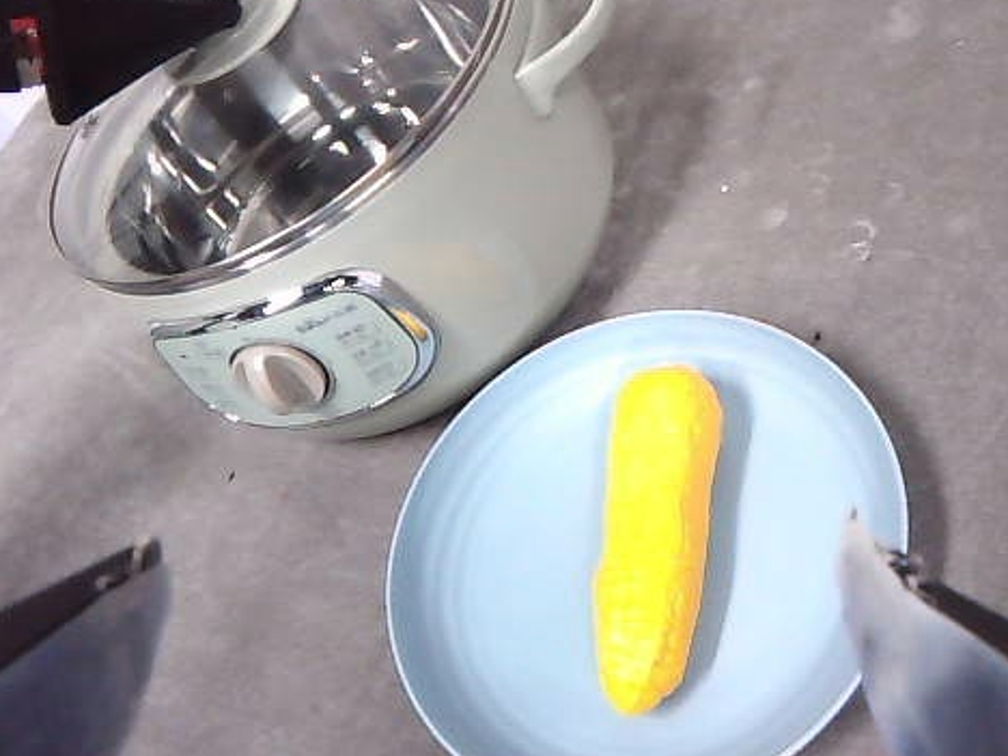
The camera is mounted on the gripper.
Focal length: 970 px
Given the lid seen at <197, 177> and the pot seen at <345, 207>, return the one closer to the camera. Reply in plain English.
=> It looks like the pot is nearer.
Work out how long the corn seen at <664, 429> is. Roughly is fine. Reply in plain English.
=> Around 127 mm, longest side.
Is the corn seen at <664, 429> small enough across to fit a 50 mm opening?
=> yes
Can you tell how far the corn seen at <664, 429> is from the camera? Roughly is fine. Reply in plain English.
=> It's roughly 359 mm from the lens.
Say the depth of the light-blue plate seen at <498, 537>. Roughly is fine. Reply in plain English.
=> I'd say 405 mm.
